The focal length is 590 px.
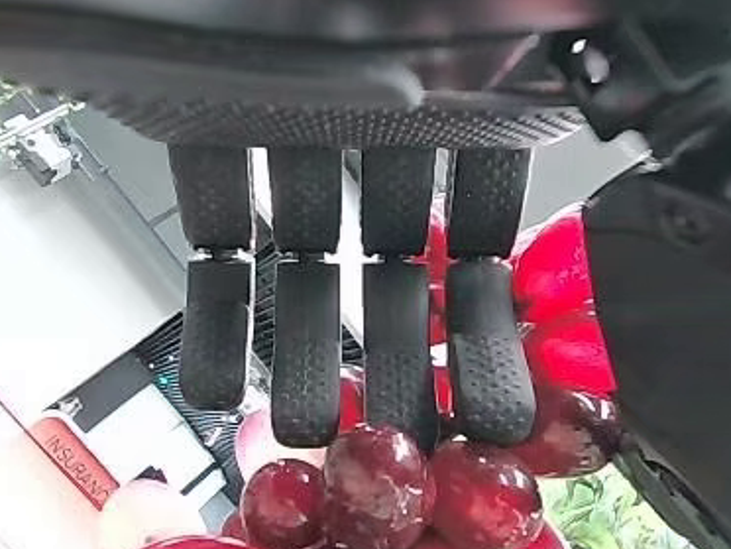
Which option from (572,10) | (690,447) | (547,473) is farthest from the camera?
(547,473)

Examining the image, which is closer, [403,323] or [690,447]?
[690,447]

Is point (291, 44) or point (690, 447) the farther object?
point (690, 447)

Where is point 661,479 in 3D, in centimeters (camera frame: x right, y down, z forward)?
(4.6, 3.2, 9.2)

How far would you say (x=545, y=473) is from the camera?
0.368 ft

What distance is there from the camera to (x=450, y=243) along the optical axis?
12.9 centimetres

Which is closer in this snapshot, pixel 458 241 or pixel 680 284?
pixel 680 284

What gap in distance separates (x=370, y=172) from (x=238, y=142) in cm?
4.0

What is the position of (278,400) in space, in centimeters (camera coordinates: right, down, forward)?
(-2.0, 2.8, 13.1)

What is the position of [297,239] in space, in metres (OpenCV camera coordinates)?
(-0.016, -0.008, 0.139)

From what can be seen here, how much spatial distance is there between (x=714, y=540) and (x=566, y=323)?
0.046 metres

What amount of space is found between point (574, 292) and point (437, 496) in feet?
0.162

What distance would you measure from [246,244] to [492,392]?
0.067 meters

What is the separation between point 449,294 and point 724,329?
0.064 metres

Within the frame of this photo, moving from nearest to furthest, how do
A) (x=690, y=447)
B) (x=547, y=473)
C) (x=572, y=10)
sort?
(x=572, y=10)
(x=690, y=447)
(x=547, y=473)

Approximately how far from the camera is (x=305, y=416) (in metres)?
0.126

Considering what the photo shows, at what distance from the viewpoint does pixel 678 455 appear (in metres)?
0.081

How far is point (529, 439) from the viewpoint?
112 mm

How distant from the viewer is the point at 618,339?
8.3 cm

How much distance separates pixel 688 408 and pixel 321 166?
79 millimetres

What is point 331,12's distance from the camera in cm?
5.0

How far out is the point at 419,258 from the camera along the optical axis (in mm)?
137

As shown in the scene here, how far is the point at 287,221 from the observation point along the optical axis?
0.446 ft
